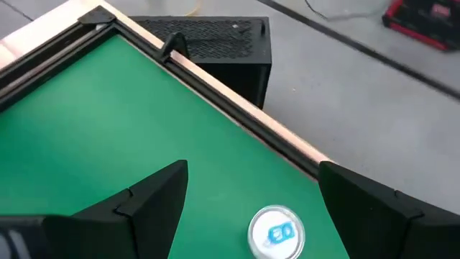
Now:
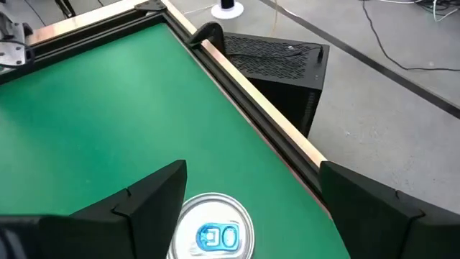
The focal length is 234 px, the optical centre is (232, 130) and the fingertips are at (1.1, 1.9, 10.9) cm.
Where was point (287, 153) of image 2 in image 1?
[277, 145]
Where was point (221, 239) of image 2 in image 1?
[283, 234]
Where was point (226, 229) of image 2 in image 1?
[284, 227]
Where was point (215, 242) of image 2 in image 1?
[281, 237]
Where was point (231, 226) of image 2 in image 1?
[286, 224]
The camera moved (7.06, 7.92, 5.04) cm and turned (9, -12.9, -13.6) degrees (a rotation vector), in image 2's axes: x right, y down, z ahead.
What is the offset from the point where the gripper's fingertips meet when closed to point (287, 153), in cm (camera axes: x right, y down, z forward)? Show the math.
Same point in image 1: (277, 145)
Lens distortion: small
With the camera's turn undone = (277, 145) rotated by (-9, 12.9, 13.6) degrees = (327, 203)
Parallax in y = 203 − 153 = 50 px
Pixels from centre = 203 − 130 = 73 px
Depth = (focal length × move down − pixels from centre × move ahead) / parallax = (234 × 7.92 − 73 × 5.04) / 50 = (1853.28 − 367.92) / 50 = 1485.36 / 50 = 29.7 cm
Right of the camera = (x − centre x) × depth / focal length = (287 − 232) × 29.7 / 234 = 7.0 cm
Down from the camera = (y − centre y) × depth / focal length = (153 − 130) × 29.7 / 234 = 2.9 cm
Offset = (right, down, depth) − fingertips = (7.0, 2.9, 29.7) − (1.1, 1.9, 10.9) = (5.9, 1.0, 18.8) cm
Would the fingertips close on that exact spot? no
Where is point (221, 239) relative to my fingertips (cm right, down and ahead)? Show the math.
Same point in image 1: (283, 234)
Lens distortion: small
With the camera's turn undone = (283, 234) rotated by (-9, 12.9, 13.6) degrees = (313, 309)
Parallax in x = 313 − 221 = 92 px
Pixels from centre = 313 − 232 = 81 px
Depth = (focal length × move right − pixels from centre × move ahead) / parallax = (234 × 7.06 − 81 × 5.04) / 92 = (1652.04 − 408.24) / 92 = 1243.8 / 92 = 13.5 cm
Right of the camera = (x − centre x) × depth / focal length = (221 − 232) × 13.5 / 234 = -0.6 cm
Down from the camera = (y − centre y) × depth / focal length = (239 − 130) × 13.5 / 234 = 6.3 cm
Offset = (right, down, depth) − fingertips = (-0.6, 6.3, 13.5) − (1.1, 1.9, 10.9) = (-1.7, 4.4, 2.6) cm
Would the fingertips close on that exact spot? no
